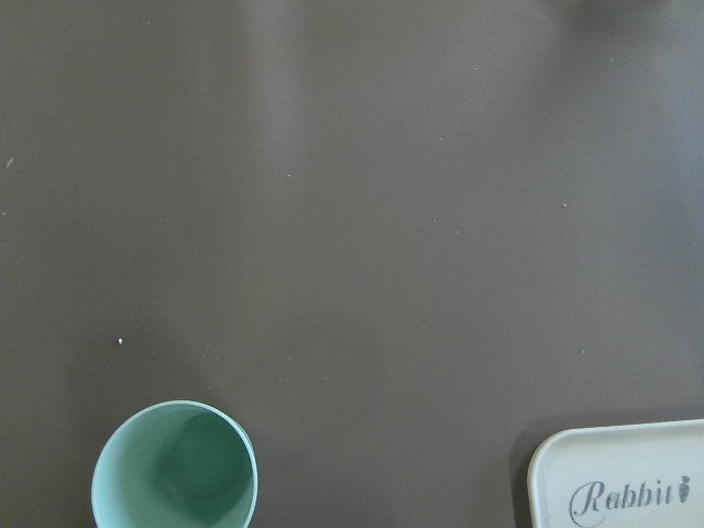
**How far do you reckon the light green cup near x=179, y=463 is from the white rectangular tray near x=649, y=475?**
303 mm

